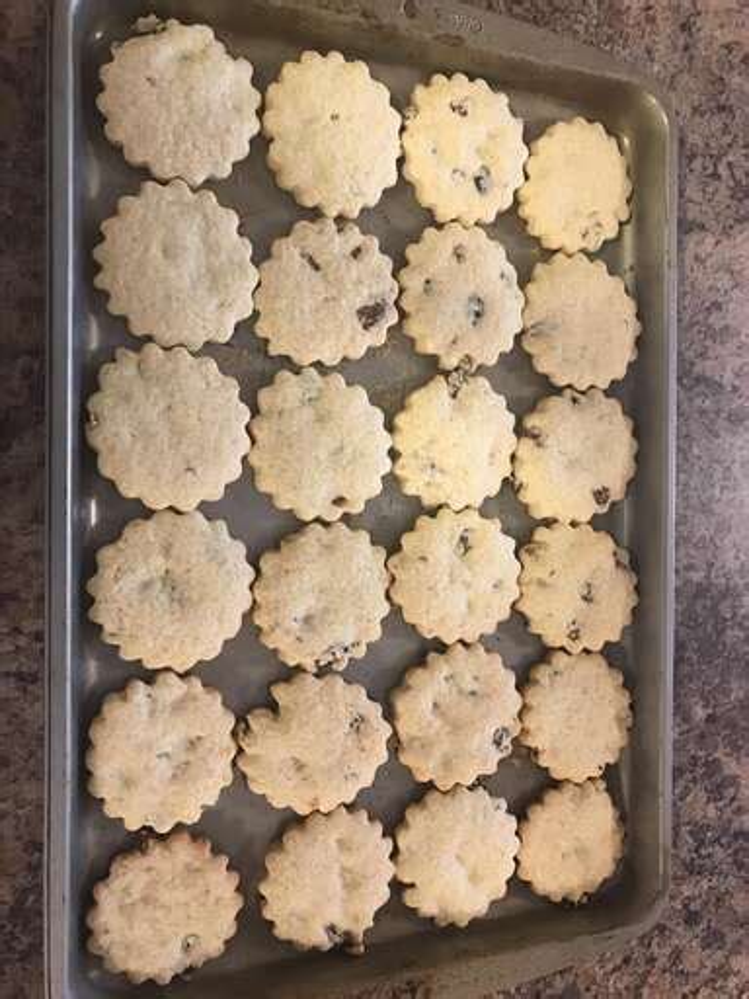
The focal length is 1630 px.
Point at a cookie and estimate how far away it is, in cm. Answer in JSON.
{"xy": [176, 266], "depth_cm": 64.6}
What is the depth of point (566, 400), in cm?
71.4
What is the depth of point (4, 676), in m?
0.643
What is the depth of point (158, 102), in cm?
64.3
